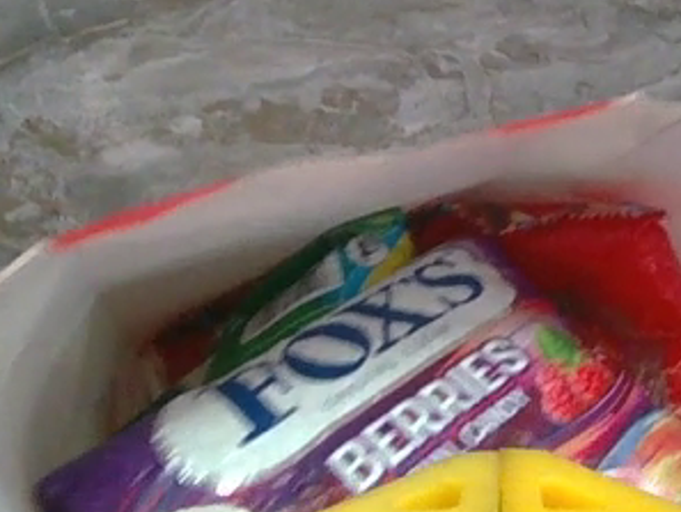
Prompt: If I'm looking through this camera, how far away is the surface at (423,329)?
Response: around 213 millimeters

Prompt: i need the depth for the surface at (271,421)
Response: around 200 millimeters

Prompt: Depth to the surface at (388,398), please.
Response: around 202 millimeters

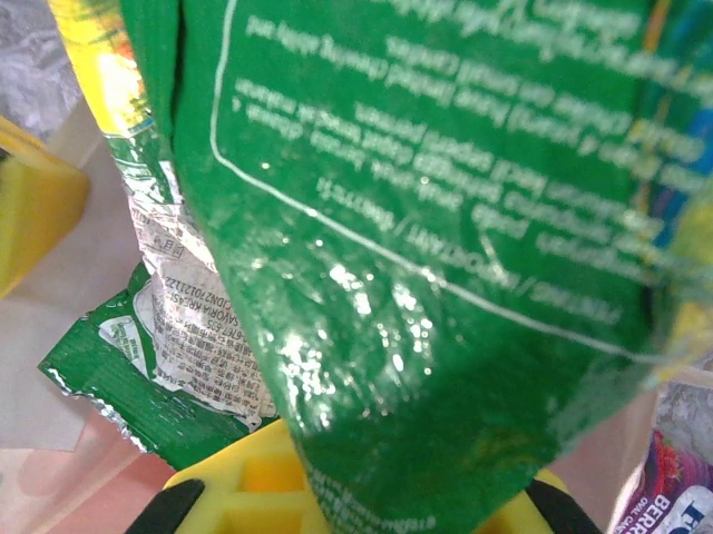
Prompt: If I'm looking through this camera, how far away is the surface at (260,460)?
Response: around 70 millimeters

Prompt: i need the depth for the surface at (391,496)
Response: around 51 millimeters

Prompt: Depth to the surface at (438,38), please.
Response: around 42 millimeters

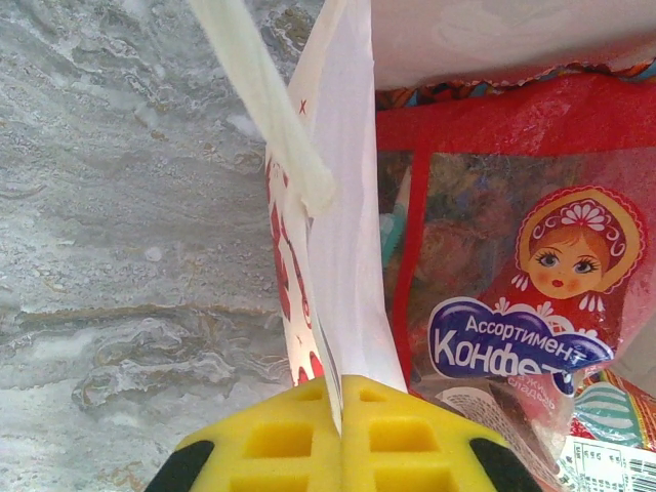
Prompt: If I'm looking through this camera, how far away is the surface at (328,261)?
Response: around 88 millimeters

Prompt: i need the depth for the surface at (66,78)
Response: around 260 millimeters

Prompt: Depth to the surface at (445,418), please.
Response: around 69 millimeters

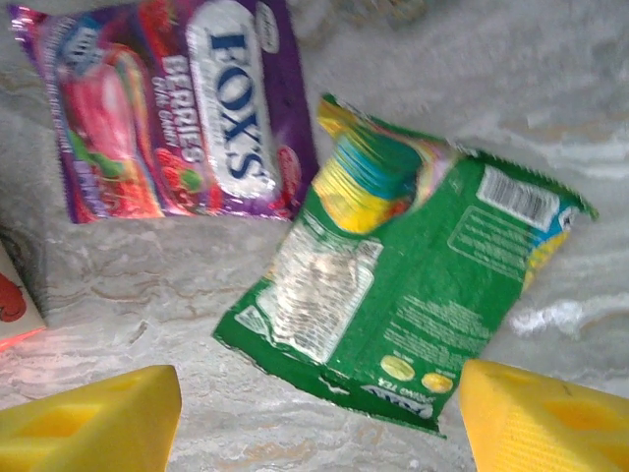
Prompt: If I'm looking through this camera, how far away is the surface at (413,313)?
Response: around 188 millimeters

Prompt: i need the depth for the surface at (407,310)
Response: around 189 millimeters

Prompt: Depth to the surface at (17,99), please.
Response: around 274 millimeters

